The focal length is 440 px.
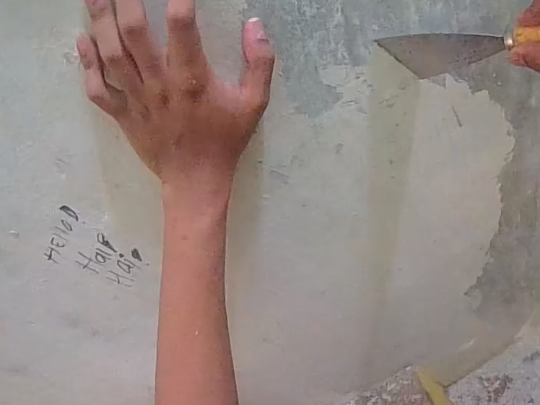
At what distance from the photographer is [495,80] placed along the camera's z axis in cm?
35.7

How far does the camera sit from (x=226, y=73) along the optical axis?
304mm

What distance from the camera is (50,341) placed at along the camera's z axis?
45.2 centimetres

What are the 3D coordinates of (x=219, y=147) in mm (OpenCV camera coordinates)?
(-35, -36, 299)

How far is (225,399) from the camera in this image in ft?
1.06

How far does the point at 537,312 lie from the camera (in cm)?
77.6

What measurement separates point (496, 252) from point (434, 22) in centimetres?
38.1

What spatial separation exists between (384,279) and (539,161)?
0.782 ft

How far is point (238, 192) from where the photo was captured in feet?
1.23

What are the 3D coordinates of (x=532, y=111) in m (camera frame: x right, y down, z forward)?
(0.267, -0.095, 0.392)

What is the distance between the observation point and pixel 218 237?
0.32 m

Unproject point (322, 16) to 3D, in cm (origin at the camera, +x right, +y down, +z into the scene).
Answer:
(3.2, -12.8, 28.8)

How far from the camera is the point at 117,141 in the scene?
12.42 inches

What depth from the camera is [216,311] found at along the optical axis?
0.32 m
